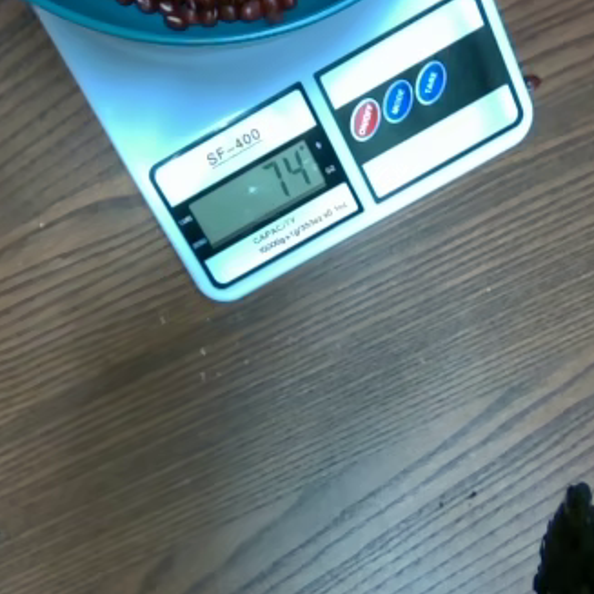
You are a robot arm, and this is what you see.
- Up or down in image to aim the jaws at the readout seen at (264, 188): Up
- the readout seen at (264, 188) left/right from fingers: 0.004 m to the left
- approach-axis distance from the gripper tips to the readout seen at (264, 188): 0.162 m
